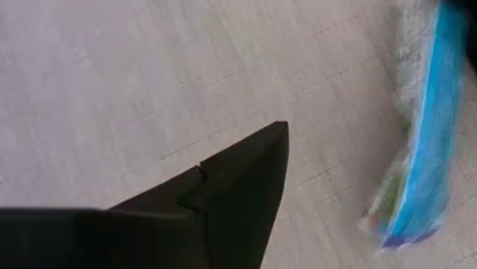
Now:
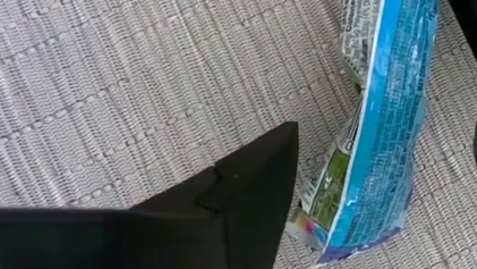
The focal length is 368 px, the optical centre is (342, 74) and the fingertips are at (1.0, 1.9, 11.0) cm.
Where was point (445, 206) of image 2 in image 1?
[472, 213]
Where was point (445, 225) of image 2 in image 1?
[472, 227]
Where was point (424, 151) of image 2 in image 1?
[456, 171]
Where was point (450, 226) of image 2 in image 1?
[476, 228]
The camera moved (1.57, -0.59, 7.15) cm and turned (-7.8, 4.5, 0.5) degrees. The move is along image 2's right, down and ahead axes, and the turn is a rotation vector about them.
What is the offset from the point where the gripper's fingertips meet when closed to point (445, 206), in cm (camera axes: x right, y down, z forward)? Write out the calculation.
Match in image 1: (472, 213)
Lens distortion: small
With the camera's turn undone = (472, 213) rotated by (7.8, -4.5, -0.5) degrees = (437, 155)
Parallax in y = 155 - 206 = -51 px
Pixels from centre = 155 - 74 = 81 px
Depth = (focal length · move down - pixels from centre · move ahead) / parallax = (368 · (-0.59) - 81 · 7.15) / (-51) = (-217.12 - 579.15) / (-51) = -796.27 / (-51) = 15.6 cm
Right of the camera = (x - centre x) · depth / focal length = (445 - 342) · 15.6 / 368 = 4.4 cm
Down from the camera = (y - centre y) · depth / focal length = (206 - 74) · 15.6 / 368 = 5.6 cm
Offset = (right, down, depth) - fingertips = (4.4, 5.6, 15.6) - (1.0, 1.9, 11.0) = (3.4, 3.7, 4.6) cm
Is that point where the fingertips would close? no
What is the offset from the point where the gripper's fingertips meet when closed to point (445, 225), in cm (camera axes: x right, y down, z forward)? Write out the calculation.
Match in image 1: (472, 227)
Lens distortion: small
With the camera's turn undone = (472, 227) rotated by (7.8, -4.5, -0.5) degrees = (436, 167)
Parallax in y = 167 - 225 = -58 px
Pixels from centre = 167 - 74 = 93 px
Depth = (focal length · move down - pixels from centre · move ahead) / parallax = (368 · (-0.59) - 93 · 7.15) / (-58) = (-217.12 - 664.95) / (-58) = -882.07 / (-58) = 15.2 cm
Right of the camera = (x - centre x) · depth / focal length = (445 - 342) · 15.2 / 368 = 4.3 cm
Down from the camera = (y - centre y) · depth / focal length = (225 - 74) · 15.2 / 368 = 6.2 cm
Offset = (right, down, depth) - fingertips = (4.3, 6.2, 15.2) - (1.0, 1.9, 11.0) = (3.3, 4.3, 4.2) cm
Is that point where the fingertips would close? no
